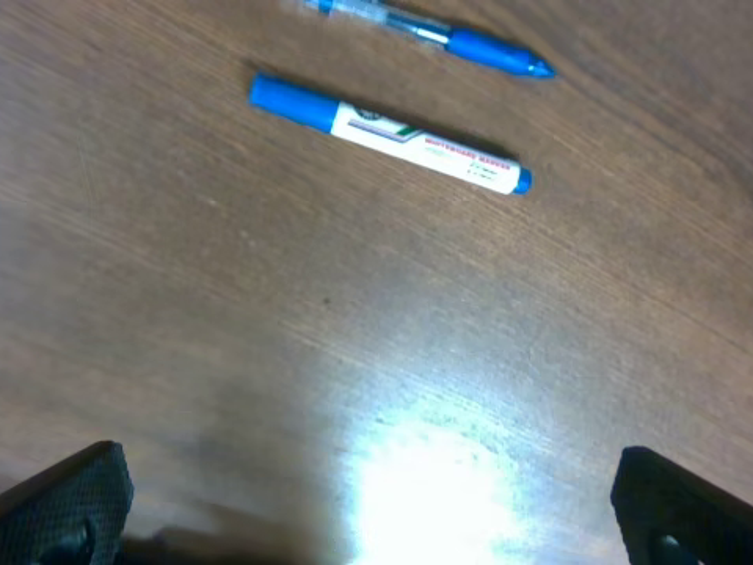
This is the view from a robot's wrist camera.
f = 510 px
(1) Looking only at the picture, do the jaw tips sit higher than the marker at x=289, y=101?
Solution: No
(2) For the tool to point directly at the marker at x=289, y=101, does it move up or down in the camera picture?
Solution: Up
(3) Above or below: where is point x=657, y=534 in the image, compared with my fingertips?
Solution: Below
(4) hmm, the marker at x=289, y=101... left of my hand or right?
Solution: Left
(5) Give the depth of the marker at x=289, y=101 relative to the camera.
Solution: 8.8 inches
